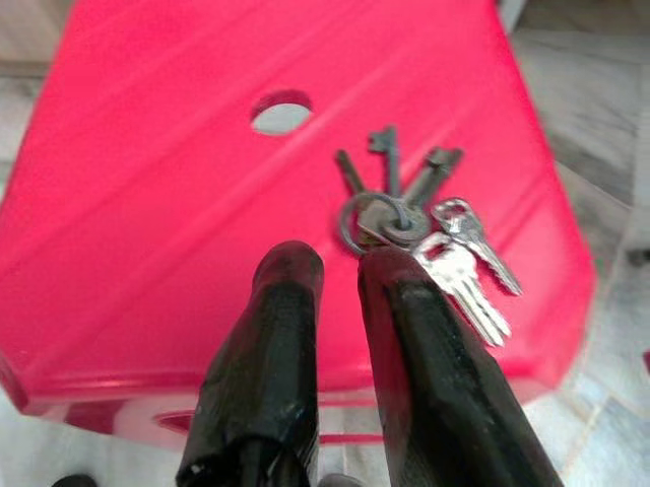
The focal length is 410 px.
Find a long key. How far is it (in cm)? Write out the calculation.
Location: (454, 213)
Edges: (441, 202), (513, 274)
Size in pixels = √((513 − 441)² + (274 − 202)²) = 102 px
Actual size ≈ 4.0 cm
Distance = focal length × actual size ÷ size in pixels = 410 × 4.0 ÷ 102 = 16.1 cm
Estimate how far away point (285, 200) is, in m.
0.19
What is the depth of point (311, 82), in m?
0.22
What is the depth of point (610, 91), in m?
0.82
